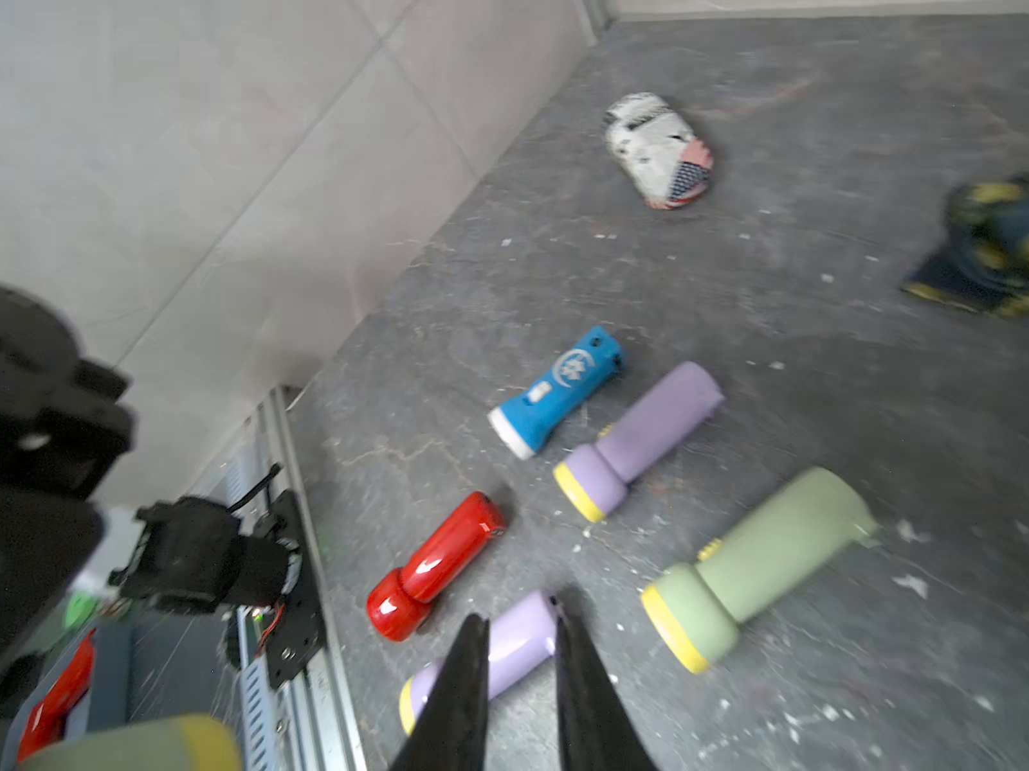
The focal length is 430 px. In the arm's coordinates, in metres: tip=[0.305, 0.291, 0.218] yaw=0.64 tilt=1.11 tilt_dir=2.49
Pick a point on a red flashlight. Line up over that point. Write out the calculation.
Red flashlight: at (397, 606)
Going straight down, the gripper lands at: (692, 664)
Offset right in the picture ~ -0.217 m
Offset up in the picture ~ 0.038 m
Picture right, in the arm's axes = (cos(yaw), sin(yaw)) = (cos(0.64), sin(0.64)) = (0.802, 0.597)
Picture up, in the arm's axes = (-sin(yaw), cos(yaw)) = (-0.597, 0.802)
Move = offset right * picture right + offset up * picture up = -0.217 * (0.802, 0.597) + 0.038 * (-0.597, 0.802) = (-0.197, -0.099) m
Goal = tip + move = (0.305, 0.291) + (-0.197, -0.099) = (0.108, 0.192) m
Distance to move = sqrt((-0.197)**2 + (-0.099)**2) = 0.220 m
Already lined up (within 0.02 m)? 0.220 >= 0.02, so no
